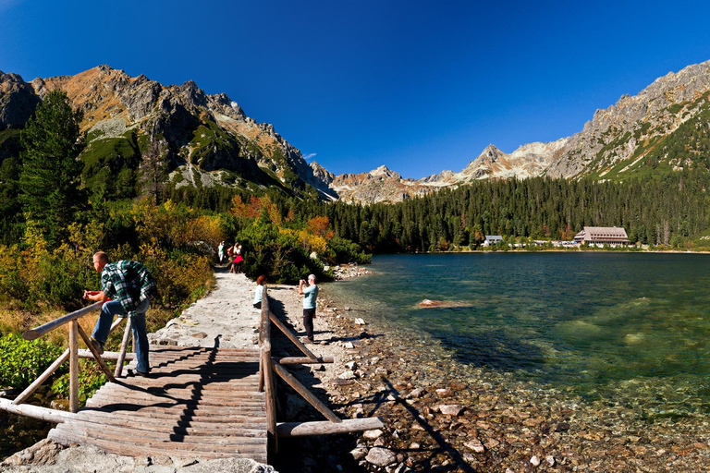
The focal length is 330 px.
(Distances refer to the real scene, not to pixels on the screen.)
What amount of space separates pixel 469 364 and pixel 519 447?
565cm

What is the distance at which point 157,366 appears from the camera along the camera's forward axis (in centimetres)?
853

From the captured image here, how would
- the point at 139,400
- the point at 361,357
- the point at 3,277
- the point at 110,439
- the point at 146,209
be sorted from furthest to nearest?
the point at 146,209, the point at 3,277, the point at 361,357, the point at 139,400, the point at 110,439

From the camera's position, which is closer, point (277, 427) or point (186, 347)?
point (277, 427)

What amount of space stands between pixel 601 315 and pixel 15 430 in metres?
29.0

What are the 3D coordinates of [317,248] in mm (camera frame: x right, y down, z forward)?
(-7155, 2385, 63875)

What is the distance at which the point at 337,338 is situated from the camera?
16.6 meters

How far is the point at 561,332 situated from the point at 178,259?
24.1 meters

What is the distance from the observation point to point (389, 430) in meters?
8.47

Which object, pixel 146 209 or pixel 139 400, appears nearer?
pixel 139 400

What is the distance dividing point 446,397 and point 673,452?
17.1 feet

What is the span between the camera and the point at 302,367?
12.4m

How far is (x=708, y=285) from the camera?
1475 inches

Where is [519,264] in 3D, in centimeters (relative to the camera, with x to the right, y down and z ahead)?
(3685, 633, 7506)

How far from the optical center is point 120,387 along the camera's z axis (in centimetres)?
732

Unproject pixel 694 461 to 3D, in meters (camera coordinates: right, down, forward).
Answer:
(7.46, 4.95, 7.34)

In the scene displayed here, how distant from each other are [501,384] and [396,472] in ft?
20.6

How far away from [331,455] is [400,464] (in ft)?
5.01

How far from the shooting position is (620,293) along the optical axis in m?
32.8

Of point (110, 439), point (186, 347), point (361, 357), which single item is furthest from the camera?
point (361, 357)

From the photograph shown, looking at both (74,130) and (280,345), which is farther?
(74,130)

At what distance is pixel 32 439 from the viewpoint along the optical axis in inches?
289

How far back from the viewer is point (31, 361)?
10.3 metres
